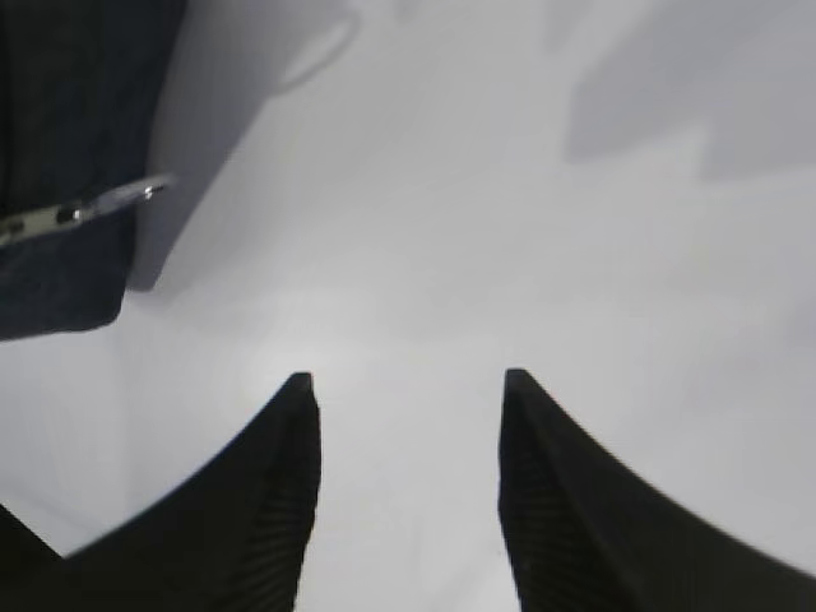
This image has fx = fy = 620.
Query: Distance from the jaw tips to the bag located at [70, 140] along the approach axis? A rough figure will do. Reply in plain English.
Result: Projected onto the approach axis, the distance from the fingertips to the bag located at [70, 140] comes to 7 cm.
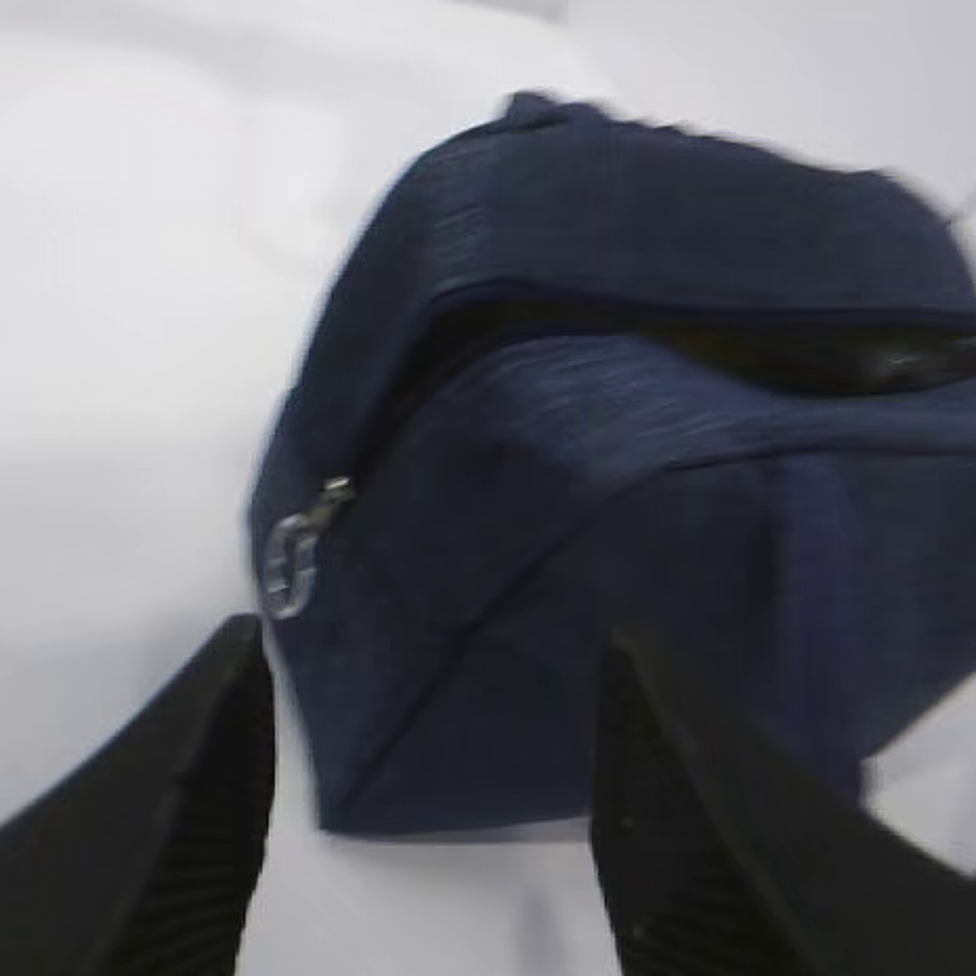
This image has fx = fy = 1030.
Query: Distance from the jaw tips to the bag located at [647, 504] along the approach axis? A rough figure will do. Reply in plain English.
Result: Projected onto the approach axis, the distance from the fingertips to the bag located at [647, 504] comes to 9 cm.
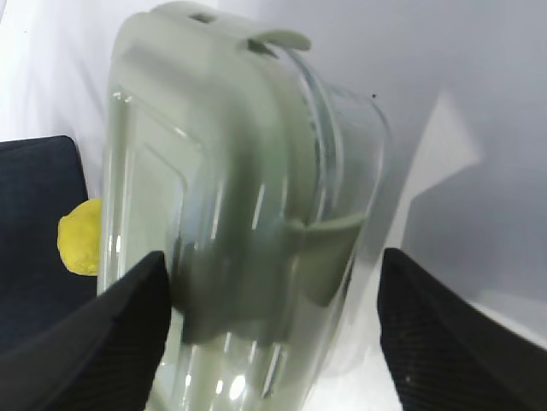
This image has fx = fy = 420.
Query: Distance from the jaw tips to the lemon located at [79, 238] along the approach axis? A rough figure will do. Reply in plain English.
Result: Projected onto the approach axis, the distance from the fingertips to the lemon located at [79, 238] comes to 13 cm.
